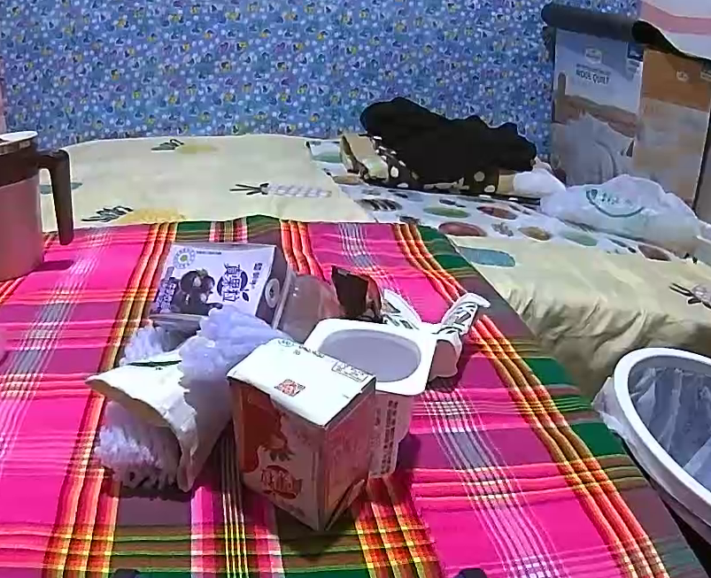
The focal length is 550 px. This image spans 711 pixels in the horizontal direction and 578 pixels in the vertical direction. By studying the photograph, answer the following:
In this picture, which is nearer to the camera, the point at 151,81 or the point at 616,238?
the point at 616,238

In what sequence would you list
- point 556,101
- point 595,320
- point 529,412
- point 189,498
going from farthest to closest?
point 556,101 > point 595,320 > point 529,412 > point 189,498

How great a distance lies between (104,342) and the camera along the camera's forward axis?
0.358 m

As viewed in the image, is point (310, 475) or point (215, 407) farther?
point (215, 407)

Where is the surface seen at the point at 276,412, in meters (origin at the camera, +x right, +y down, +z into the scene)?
(-0.031, 0.048, 0.208)

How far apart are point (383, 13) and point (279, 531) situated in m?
1.524

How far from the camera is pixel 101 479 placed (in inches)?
9.35

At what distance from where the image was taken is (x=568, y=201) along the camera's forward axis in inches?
47.06

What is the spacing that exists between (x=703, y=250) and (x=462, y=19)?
2.987ft

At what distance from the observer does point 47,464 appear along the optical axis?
24.1 centimetres

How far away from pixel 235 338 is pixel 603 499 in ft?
0.701

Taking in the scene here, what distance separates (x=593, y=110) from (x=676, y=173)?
28.0 cm

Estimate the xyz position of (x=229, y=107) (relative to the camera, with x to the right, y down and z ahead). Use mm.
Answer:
(-338, -533, 1476)

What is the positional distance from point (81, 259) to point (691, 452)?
638 millimetres

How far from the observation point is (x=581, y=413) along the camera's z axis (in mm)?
341

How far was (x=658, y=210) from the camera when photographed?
1.124 metres

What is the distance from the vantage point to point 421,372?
0.242 metres

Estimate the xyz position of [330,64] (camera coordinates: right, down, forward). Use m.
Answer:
(-0.056, -0.654, 1.476)

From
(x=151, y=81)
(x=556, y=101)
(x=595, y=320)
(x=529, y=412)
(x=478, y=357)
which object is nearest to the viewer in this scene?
(x=529, y=412)

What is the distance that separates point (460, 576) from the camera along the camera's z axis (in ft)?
0.333

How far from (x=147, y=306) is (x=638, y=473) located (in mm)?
372

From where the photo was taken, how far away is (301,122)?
60.20 inches

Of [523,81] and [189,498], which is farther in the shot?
[523,81]
